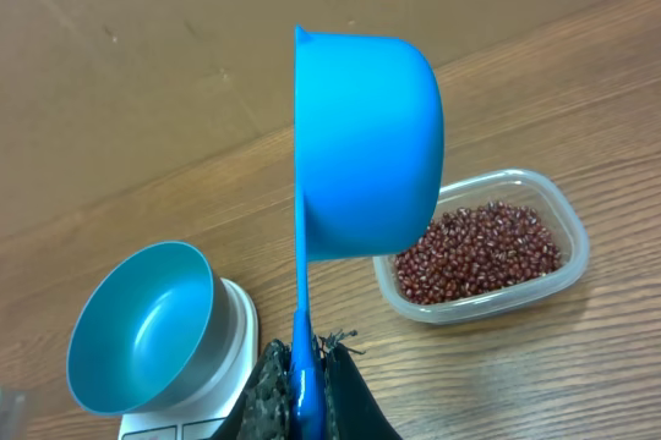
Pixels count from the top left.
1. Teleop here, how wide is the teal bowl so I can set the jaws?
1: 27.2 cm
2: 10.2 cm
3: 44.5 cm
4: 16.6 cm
4
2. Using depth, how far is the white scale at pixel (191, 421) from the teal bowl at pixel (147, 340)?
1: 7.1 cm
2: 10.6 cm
2
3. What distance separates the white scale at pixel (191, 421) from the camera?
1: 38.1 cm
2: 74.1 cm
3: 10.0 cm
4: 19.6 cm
1
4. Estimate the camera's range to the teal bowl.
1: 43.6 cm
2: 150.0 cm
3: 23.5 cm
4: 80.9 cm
1
